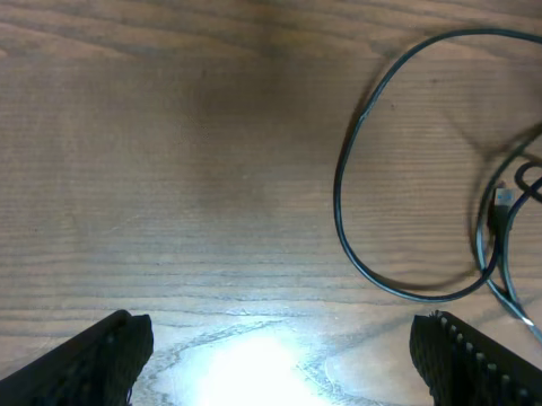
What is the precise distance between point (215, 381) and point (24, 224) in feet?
0.522

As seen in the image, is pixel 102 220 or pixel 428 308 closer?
pixel 102 220

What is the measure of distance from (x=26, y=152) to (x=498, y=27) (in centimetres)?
34.6

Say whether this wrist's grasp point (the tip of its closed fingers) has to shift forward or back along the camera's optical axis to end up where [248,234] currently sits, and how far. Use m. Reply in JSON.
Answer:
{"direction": "forward", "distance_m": 0.154}

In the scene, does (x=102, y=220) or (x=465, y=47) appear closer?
(x=102, y=220)

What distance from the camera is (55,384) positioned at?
65mm

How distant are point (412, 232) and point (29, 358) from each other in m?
0.267

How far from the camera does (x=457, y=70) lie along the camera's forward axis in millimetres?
267

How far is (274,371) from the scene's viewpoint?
249mm

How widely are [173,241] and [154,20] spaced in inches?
5.83

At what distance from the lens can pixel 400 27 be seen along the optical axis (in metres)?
0.263

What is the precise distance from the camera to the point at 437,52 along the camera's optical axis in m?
0.266

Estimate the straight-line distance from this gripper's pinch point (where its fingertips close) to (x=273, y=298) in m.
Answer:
0.158

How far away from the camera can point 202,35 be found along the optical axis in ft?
0.818

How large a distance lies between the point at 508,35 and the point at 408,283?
8.05 inches

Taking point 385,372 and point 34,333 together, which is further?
point 385,372

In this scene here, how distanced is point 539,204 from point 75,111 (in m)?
0.339

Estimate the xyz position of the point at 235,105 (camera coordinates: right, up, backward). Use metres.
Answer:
(-0.024, 0.066, -0.250)

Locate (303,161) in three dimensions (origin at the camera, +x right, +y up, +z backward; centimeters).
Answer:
(2.2, 2.8, -25.4)

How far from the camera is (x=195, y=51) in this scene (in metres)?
0.249

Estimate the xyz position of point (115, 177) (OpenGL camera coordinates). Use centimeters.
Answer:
(-10.1, 1.6, -24.2)

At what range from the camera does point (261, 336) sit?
0.249m

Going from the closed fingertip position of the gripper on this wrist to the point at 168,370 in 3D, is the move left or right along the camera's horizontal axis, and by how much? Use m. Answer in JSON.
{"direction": "left", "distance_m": 0.069}

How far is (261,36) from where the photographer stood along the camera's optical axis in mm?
253

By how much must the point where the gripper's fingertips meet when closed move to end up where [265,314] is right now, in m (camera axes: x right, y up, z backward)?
(-0.006, -0.042, -0.154)
